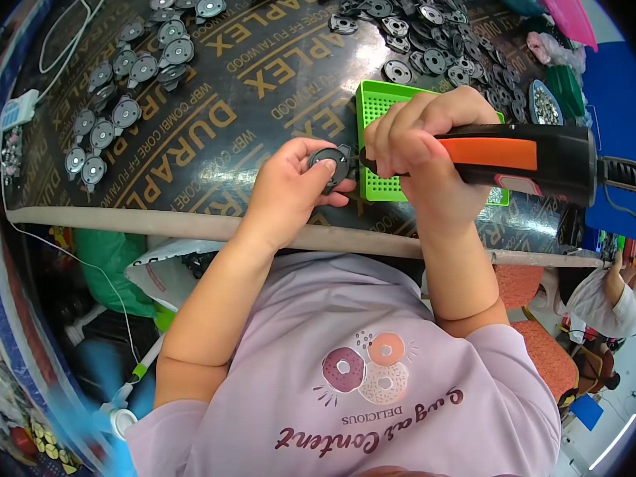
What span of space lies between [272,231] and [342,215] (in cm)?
11.4

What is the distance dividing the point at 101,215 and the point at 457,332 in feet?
1.752

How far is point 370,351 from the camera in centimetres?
21.9

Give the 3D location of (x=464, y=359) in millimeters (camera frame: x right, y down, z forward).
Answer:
(140, 112, 179)

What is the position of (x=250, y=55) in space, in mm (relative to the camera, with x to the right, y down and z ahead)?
(-86, -245, 249)

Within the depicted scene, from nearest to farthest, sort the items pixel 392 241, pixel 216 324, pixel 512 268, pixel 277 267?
pixel 216 324, pixel 392 241, pixel 277 267, pixel 512 268

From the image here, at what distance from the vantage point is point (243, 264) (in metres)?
0.224

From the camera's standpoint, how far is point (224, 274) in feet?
0.751

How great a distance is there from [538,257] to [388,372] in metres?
0.445

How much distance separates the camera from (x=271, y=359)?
215 millimetres

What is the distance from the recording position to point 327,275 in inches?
13.12

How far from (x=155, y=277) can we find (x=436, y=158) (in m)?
0.666

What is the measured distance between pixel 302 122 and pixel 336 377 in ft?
0.928

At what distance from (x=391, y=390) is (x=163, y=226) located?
0.322 metres

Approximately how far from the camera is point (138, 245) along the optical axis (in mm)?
862

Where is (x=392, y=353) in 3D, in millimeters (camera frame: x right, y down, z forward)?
(73, 110, 208)

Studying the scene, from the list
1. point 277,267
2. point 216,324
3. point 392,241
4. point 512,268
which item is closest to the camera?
point 216,324

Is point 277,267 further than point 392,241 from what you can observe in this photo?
Yes

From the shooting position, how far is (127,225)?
259 mm

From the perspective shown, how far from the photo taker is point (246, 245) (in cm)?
22.2

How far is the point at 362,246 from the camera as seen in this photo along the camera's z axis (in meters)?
0.307

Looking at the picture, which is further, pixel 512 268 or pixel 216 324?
pixel 512 268

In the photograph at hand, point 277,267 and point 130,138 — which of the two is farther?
point 277,267
